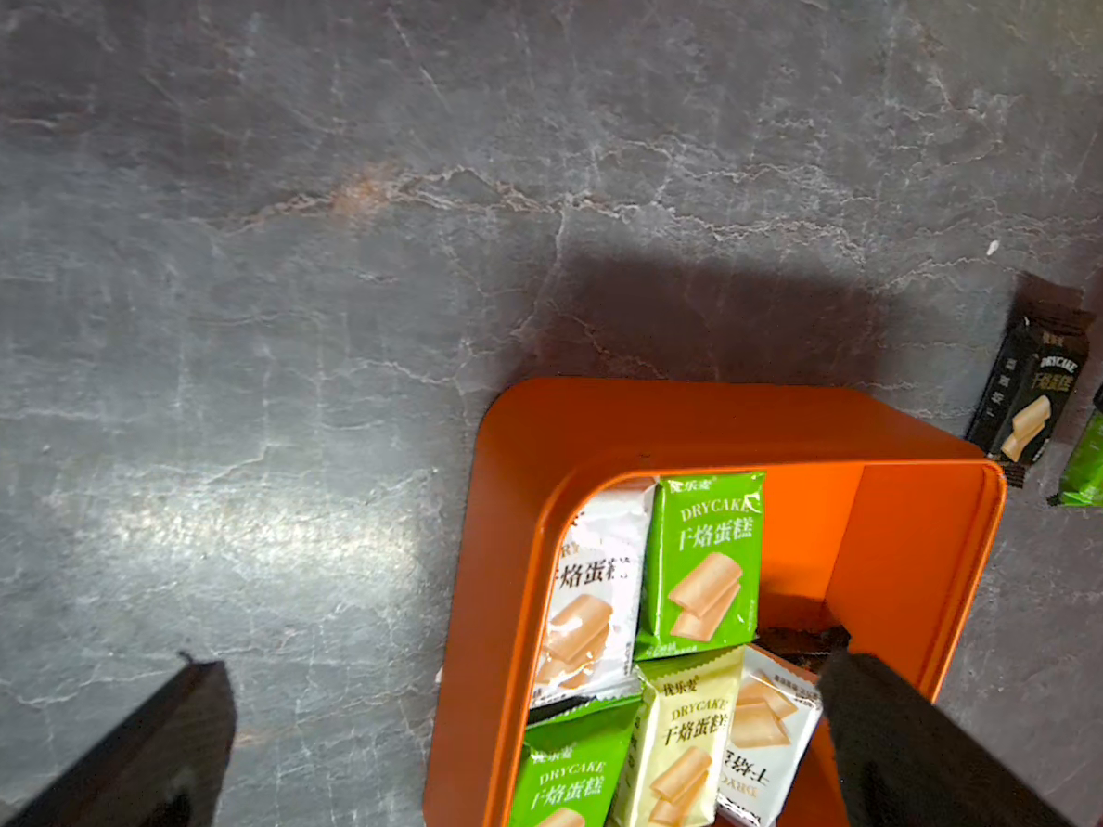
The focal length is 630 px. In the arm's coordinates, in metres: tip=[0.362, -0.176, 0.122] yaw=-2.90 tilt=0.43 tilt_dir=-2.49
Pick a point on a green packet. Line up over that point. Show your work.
Green packet: at (700, 568)
Going straight down, the gripper lands at: (391, 407)
Error right in the picture ~ 0.097 m
Error up in the picture ~ -0.060 m
Picture right, in the arm's axes = (cos(yaw), sin(yaw)) = (cos(-2.90), sin(-2.90)) = (-0.971, -0.239)
Picture up, in the arm's axes = (-sin(yaw), cos(yaw)) = (0.239, -0.971)
Move = error right * picture right + error up * picture up = 0.097 * (-0.971, -0.239) + (-0.060) * (0.239, -0.971) = (-0.109, 0.035) m
Target = tip + move = (0.362, -0.176) + (-0.109, 0.035) = (0.253, -0.141) m
Length of the move = sqrt((-0.109)**2 + 0.035**2) = 0.114 m
Lined up before the move (within 0.02 m)? 0.114 >= 0.02, so no
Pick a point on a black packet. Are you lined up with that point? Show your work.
Black packet: at (1041, 359)
Going straight down, the gripper lands at: (391, 407)
Error right in the picture ~ 0.294 m
Error up in the picture ~ -0.019 m (measured parallel to the ground, though from here the point appears above the landing spot)
Picture right, in the arm's axes = (cos(yaw), sin(yaw)) = (cos(-2.90), sin(-2.90)) = (-0.971, -0.239)
Picture up, in the arm's axes = (-sin(yaw), cos(yaw)) = (0.239, -0.971)
Move = error right * picture right + error up * picture up = 0.294 * (-0.971, -0.239) + (-0.019) * (0.239, -0.971) = (-0.290, -0.052) m
Target = tip + move = (0.362, -0.176) + (-0.290, -0.052) = (0.072, -0.228) m
Length of the move = sqrt((-0.290)**2 + (-0.052)**2) = 0.295 m
Lined up (within 0.02 m)? 0.295 >= 0.02, so no
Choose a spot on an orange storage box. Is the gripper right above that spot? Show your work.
Orange storage box: at (886, 495)
Going straight down, the gripper lands at: (391, 407)
Error right in the picture ~ 0.206 m
Error up in the picture ~ -0.066 m
Picture right, in the arm's axes = (cos(yaw), sin(yaw)) = (cos(-2.90), sin(-2.90)) = (-0.971, -0.239)
Picture up, in the arm's axes = (-sin(yaw), cos(yaw)) = (0.239, -0.971)
Move = error right * picture right + error up * picture up = 0.206 * (-0.971, -0.239) + (-0.066) * (0.239, -0.971) = (-0.216, 0.015) m
Target = tip + move = (0.362, -0.176) + (-0.216, 0.015) = (0.146, -0.161) m
Length of the move = sqrt((-0.216)**2 + 0.015**2) = 0.217 m
Lined up (within 0.02 m)? 0.217 >= 0.02, so no
